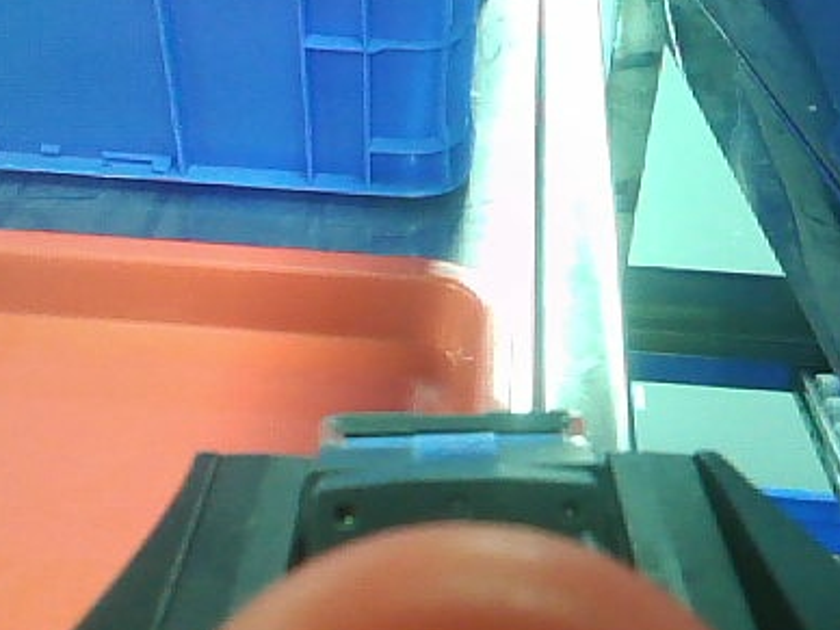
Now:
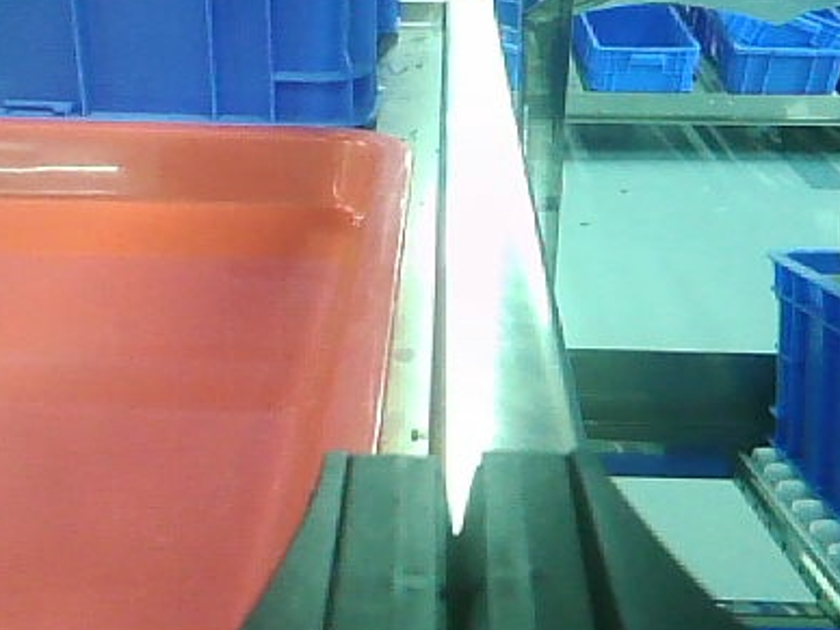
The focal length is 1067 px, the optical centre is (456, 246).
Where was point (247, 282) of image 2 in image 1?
hidden
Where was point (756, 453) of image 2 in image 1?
[819, 379]
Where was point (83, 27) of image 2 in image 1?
[179, 94]
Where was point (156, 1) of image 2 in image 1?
[252, 73]
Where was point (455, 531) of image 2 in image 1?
on the gripper
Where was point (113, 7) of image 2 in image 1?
[209, 77]
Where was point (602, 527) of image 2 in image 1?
on the gripper
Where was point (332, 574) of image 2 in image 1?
on the gripper
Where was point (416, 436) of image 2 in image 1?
out of view
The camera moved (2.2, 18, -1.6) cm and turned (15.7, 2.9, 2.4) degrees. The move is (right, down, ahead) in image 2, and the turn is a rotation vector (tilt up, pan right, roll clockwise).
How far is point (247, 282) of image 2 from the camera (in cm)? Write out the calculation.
Same point in image 1: hidden, so can't triangulate
Depth by eye ≈ 38.4 cm
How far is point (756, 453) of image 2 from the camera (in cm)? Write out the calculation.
Same point in image 1: (819, 379)
Lens distortion: small
With the camera's turn undone = (819, 379) rotated by (-15.7, -2.9, -2.4) degrees = (795, 674)
Shift in y = 674 - 453 = 221 px
Pixels from centre = 674 - 246 = 428 px
Depth = (focal length * move down - pixels from centre * move ahead) / shift = (1067 * 18 - 428 * (-1.6)) / 221 = (19206 - (-684.8)) / 221 = 19890.8 / 221 = 90.0 cm
